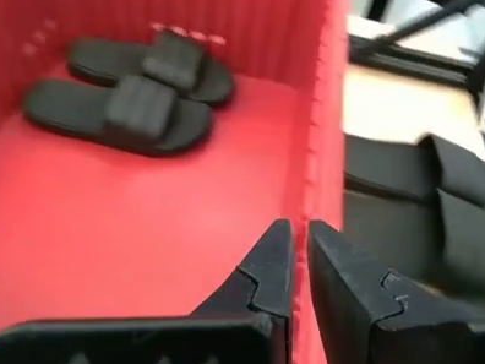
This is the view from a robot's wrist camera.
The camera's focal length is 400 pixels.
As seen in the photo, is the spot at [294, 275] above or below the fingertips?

Below.

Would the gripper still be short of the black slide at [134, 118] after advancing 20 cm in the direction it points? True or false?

True.

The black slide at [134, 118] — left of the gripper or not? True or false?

True.

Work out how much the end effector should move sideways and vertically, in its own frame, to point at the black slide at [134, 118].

Left: 17.6 cm, down: 6.2 cm.

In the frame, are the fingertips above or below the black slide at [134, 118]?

Below.

